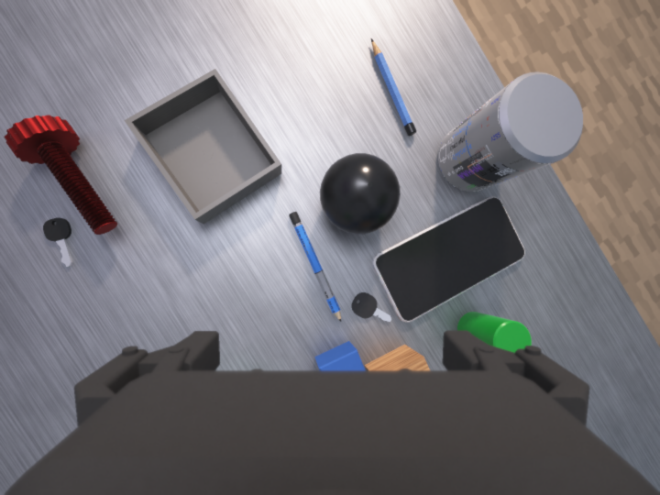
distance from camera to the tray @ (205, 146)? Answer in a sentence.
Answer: I'd estimate 32.3 centimeters.
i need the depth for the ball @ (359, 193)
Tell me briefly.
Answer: Roughly 27.0 centimeters from the viewpoint.
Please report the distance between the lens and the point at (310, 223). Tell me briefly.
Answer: Estimated at 33.6 centimeters.
